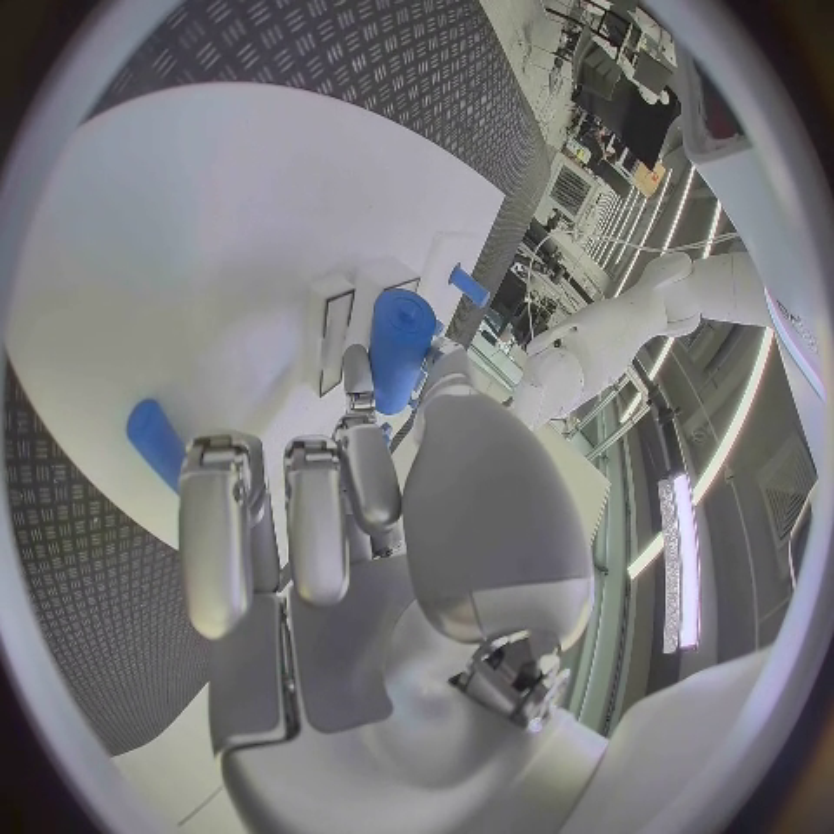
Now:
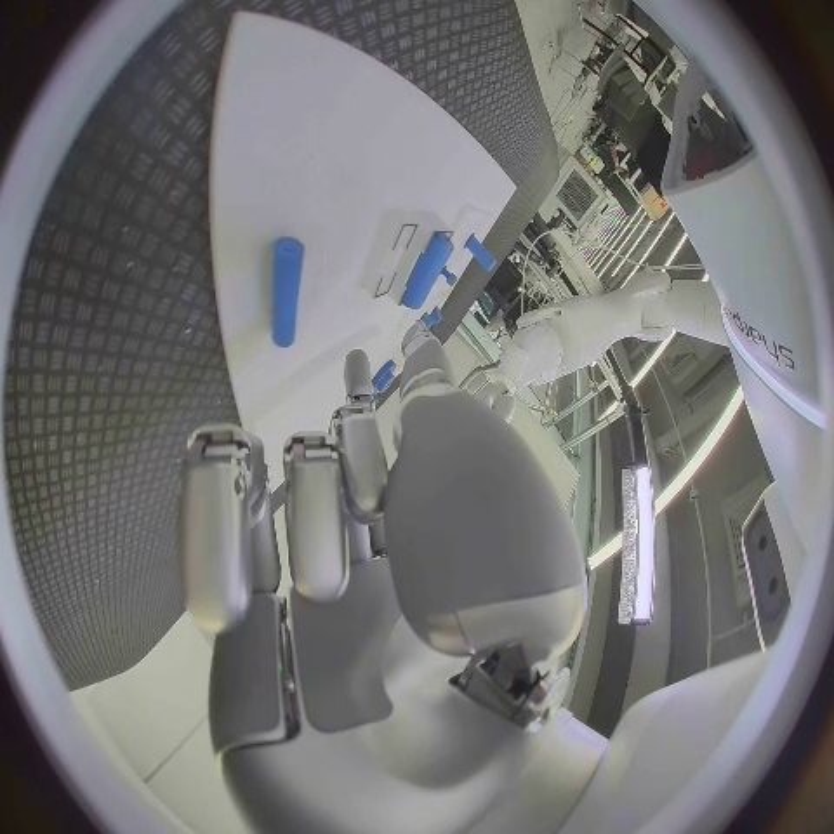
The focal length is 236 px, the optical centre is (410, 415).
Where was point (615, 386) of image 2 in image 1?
[638, 382]
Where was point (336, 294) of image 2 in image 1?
[266, 410]
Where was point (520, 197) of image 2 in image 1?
[513, 206]
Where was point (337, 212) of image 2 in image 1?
[214, 328]
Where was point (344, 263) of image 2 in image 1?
[260, 376]
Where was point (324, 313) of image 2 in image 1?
[258, 435]
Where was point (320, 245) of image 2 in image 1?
[208, 377]
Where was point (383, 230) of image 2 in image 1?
[307, 312]
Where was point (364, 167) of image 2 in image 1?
[228, 249]
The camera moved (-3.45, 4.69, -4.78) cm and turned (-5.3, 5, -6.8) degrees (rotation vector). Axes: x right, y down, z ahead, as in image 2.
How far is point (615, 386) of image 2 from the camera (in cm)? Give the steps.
Same point in image 1: (638, 382)
Lens distortion: too large to triangulate
Depth ≈ 104.0 cm
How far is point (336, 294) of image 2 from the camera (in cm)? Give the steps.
Same point in image 1: (266, 410)
Lens distortion: too large to triangulate
Depth ≈ 15.5 cm
